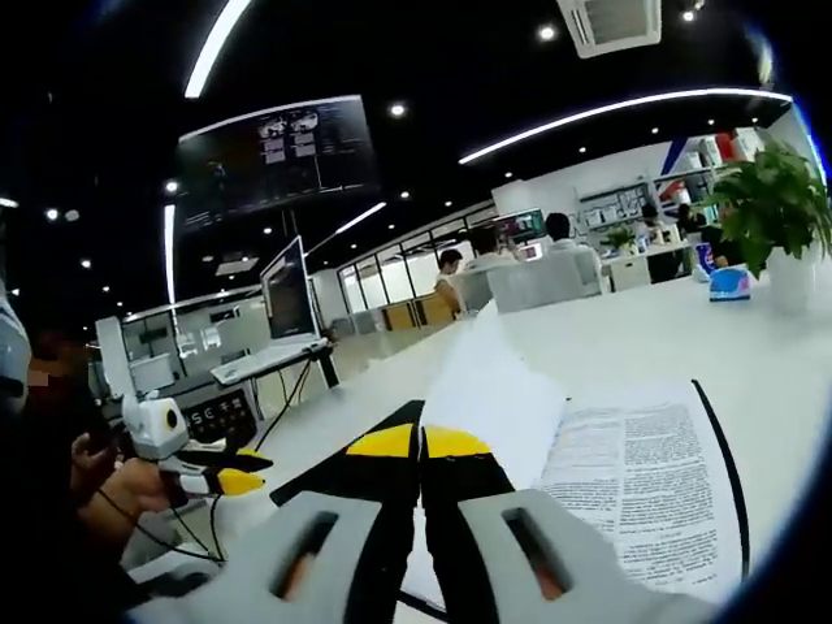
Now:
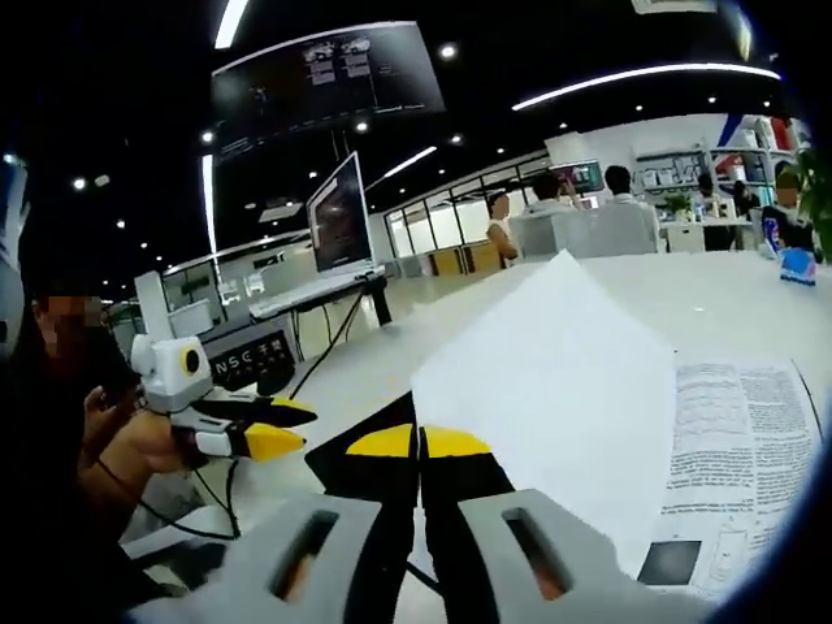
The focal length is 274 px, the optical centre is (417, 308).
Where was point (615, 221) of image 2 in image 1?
[551, 269]
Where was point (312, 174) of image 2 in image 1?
[267, 230]
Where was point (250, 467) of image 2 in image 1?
[225, 508]
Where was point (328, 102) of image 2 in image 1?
[278, 181]
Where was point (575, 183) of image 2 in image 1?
[516, 234]
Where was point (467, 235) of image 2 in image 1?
[418, 289]
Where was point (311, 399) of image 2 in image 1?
[270, 451]
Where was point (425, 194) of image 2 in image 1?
[376, 249]
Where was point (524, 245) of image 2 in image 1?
[467, 299]
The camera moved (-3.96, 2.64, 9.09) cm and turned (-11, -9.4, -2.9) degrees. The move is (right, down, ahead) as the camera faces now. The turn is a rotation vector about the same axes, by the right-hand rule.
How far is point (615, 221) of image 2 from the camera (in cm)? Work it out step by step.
Same point in image 1: (551, 269)
Lens distortion: too large to triangulate
Depth ≈ 91.9 cm
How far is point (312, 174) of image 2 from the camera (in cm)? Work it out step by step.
Same point in image 1: (267, 230)
Lens distortion: too large to triangulate
Depth ≈ 409.8 cm
